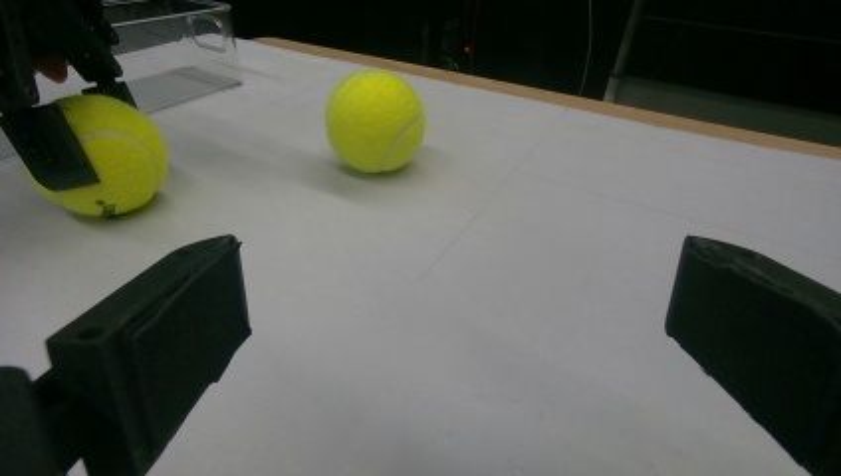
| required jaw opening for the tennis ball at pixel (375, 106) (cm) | 6.2 |
